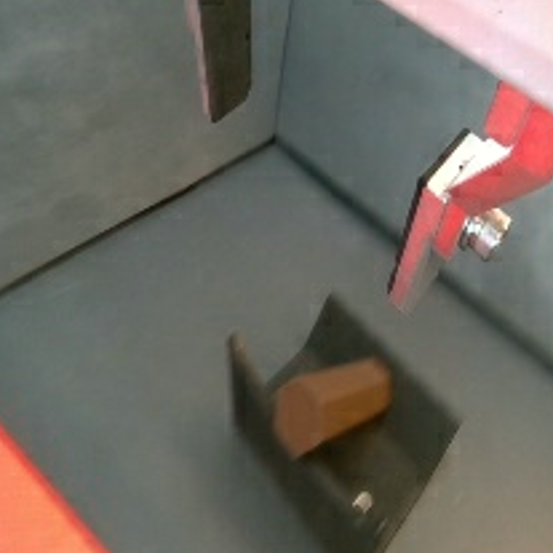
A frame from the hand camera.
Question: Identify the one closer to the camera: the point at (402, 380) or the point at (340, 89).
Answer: The point at (402, 380).

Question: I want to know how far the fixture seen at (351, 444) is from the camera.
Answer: About 30.0 cm.

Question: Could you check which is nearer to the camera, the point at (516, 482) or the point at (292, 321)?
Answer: The point at (516, 482) sits closer.

